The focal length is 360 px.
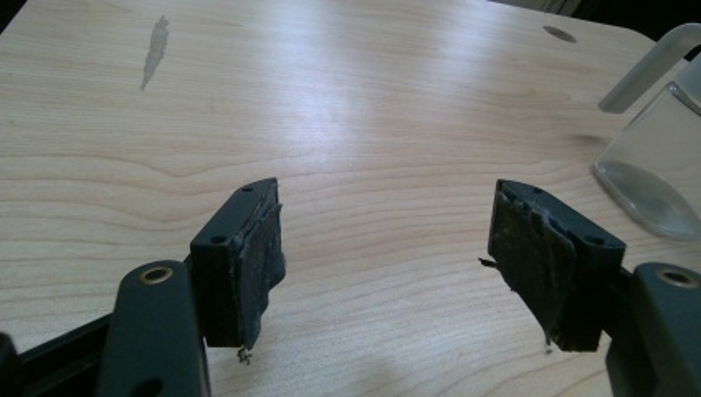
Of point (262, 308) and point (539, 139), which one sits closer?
point (262, 308)

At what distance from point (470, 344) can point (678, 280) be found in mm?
85

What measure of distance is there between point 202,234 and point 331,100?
171mm

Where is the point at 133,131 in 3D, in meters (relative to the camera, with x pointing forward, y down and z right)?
(0.165, -0.031, -0.101)

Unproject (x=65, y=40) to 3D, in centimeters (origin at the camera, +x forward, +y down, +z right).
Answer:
(19.7, -8.8, -15.8)

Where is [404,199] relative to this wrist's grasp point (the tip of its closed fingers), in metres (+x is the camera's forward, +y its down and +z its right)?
(0.069, -0.002, 0.017)

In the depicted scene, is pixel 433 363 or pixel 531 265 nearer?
pixel 531 265

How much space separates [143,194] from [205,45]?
13.2 cm

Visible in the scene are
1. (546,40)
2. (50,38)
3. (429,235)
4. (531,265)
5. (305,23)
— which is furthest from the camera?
(546,40)

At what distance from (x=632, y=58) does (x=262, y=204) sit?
609 millimetres

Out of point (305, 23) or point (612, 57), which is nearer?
point (305, 23)

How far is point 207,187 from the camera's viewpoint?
6.07 inches

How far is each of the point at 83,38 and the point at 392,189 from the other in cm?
19.5

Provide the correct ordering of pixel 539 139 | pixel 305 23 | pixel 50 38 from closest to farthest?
pixel 50 38 → pixel 539 139 → pixel 305 23

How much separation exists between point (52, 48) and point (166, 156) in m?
0.102

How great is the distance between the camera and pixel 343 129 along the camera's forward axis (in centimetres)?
20.8

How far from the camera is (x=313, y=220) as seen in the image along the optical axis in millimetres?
157

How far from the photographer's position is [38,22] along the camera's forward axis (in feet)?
0.663

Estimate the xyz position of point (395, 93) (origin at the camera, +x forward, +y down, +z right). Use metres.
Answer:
(0.253, -0.074, 0.032)

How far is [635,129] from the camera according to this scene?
233 mm

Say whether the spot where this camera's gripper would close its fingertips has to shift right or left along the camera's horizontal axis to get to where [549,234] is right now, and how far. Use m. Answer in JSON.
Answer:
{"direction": "right", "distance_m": 0.033}

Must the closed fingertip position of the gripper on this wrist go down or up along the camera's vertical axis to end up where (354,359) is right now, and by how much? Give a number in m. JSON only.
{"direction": "down", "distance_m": 0.052}

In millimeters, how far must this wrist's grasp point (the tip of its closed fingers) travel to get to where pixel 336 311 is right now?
46

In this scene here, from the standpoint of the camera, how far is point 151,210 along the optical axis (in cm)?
14.0

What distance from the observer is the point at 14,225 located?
0.122 m

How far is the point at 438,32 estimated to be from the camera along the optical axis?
0.360m

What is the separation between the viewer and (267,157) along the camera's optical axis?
0.176 m
